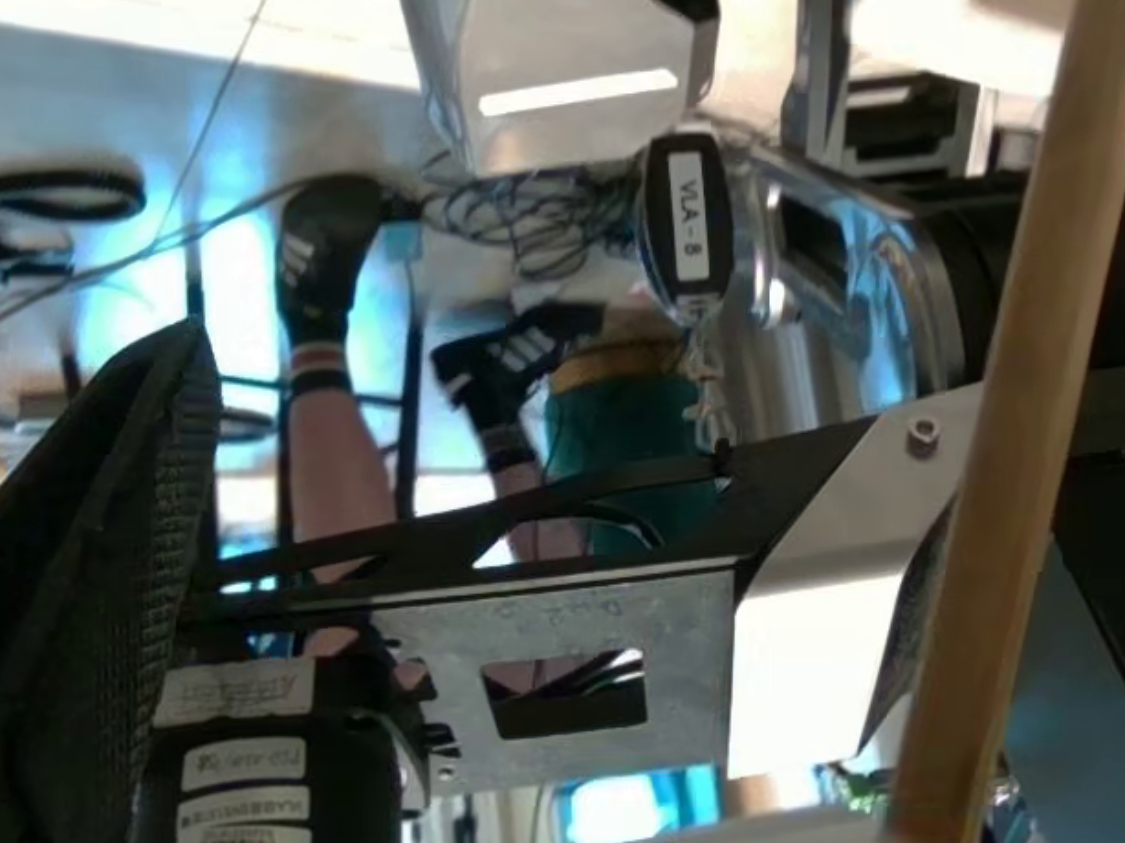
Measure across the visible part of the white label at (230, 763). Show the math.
Real size ≈ 3.6 cm
Endpoints: (181, 768), (305, 756)
Apparent size = √((305 − 181)² + (768 − 756)²) = 125 px
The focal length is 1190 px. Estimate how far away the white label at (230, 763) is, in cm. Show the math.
Depth = focal length × real size / apparent size = 1190 × 3.6 / 125 = 34.3 cm
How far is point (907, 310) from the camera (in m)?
0.44
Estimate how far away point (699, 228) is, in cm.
37.0
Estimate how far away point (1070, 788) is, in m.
0.36
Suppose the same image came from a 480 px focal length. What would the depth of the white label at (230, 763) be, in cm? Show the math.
Depth = focal length × real size / apparent size = 480 × 3.6 / 125 = 13.8 cm
